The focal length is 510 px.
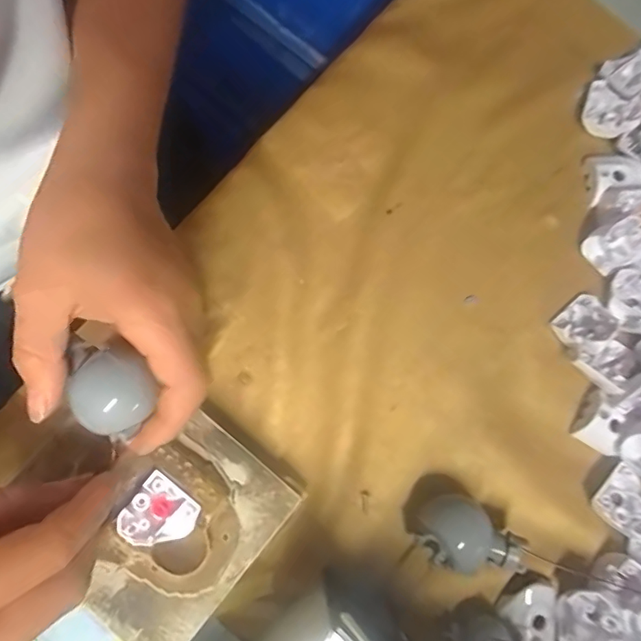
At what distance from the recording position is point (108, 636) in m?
0.258

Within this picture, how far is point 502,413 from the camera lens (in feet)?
0.954

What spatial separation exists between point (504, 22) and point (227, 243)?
23.2 cm

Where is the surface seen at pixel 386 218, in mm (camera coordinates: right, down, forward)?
(40, -61, 304)

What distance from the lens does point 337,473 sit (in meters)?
0.277

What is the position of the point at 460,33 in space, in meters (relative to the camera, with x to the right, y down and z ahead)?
(0.090, -0.185, 0.328)

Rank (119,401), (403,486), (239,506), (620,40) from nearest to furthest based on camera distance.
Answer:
(119,401) < (239,506) < (403,486) < (620,40)

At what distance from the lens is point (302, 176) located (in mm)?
307

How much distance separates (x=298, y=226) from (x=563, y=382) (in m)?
0.179

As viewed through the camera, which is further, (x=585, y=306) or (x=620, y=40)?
(x=620, y=40)

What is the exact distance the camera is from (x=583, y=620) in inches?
10.61

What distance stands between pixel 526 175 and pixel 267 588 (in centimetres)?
28.4

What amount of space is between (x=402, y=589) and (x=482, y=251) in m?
0.196

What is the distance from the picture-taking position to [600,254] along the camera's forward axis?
0.308 meters

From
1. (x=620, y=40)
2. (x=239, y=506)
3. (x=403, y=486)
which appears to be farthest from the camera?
(x=620, y=40)

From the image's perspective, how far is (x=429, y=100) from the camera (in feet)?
1.039

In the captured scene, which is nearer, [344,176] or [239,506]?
[239,506]

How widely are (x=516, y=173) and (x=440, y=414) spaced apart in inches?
6.23

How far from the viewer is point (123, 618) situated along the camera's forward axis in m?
0.240

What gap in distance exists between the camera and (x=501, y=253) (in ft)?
1.013

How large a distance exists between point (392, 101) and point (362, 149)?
0.039 metres

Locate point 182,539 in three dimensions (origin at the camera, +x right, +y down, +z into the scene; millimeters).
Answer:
(-68, 108, 250)

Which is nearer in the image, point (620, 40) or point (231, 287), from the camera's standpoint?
point (231, 287)
